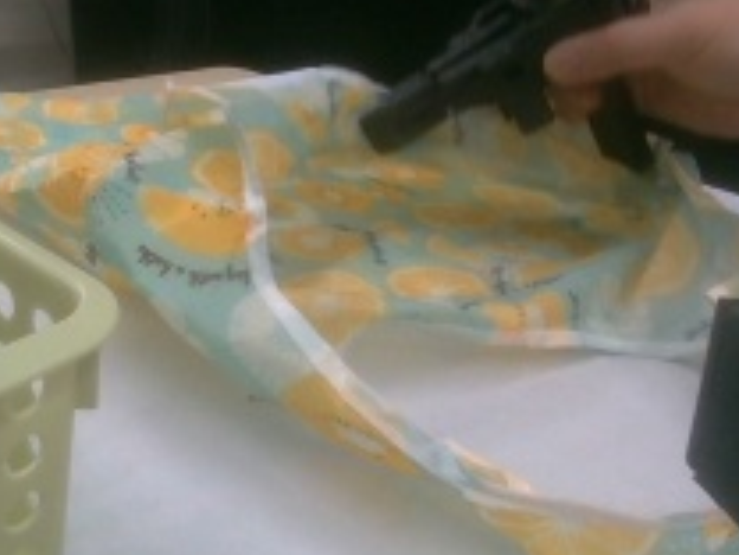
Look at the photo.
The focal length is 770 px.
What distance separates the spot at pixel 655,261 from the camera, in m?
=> 0.389
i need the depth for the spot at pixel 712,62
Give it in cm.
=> 35.4
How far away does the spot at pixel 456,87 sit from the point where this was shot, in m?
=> 0.373
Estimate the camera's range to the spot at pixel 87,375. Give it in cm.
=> 14.9
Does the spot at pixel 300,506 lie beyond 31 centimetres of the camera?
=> no
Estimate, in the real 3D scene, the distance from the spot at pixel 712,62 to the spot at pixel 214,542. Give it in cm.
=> 29.1
